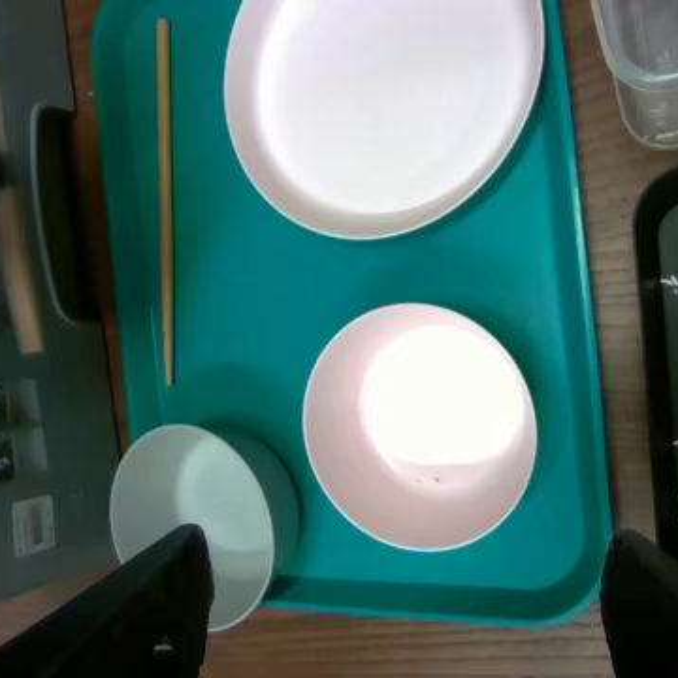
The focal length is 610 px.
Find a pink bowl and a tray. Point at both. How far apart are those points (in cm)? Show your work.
Pink bowl: at (419, 407), depth ≈ 33.5 cm
Tray: at (277, 283), depth ≈ 37.6 cm
Gap across the image ≈ 11.2 cm
Depth gap = 37.6 − 33.5 = 4.1 cm
Total distance = √(gap across the image² + depth gap²) = √(11.2² + 4.1²) = 11.9 cm
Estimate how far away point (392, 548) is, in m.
0.353
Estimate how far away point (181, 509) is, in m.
0.403
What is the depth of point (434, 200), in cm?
32.7
